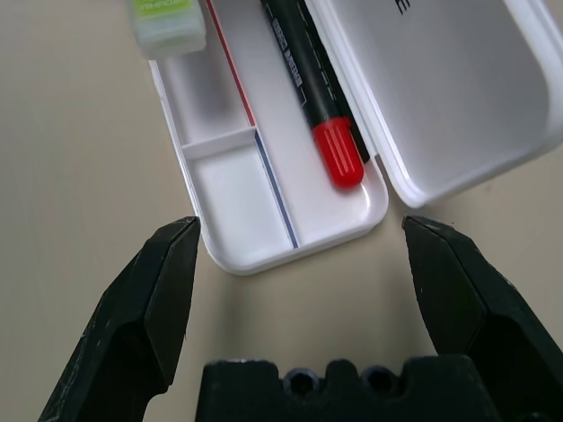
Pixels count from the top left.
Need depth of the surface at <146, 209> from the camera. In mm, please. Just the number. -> 165
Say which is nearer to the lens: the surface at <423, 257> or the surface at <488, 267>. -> surface at <488, 267>
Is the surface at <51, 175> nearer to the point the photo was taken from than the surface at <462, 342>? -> no
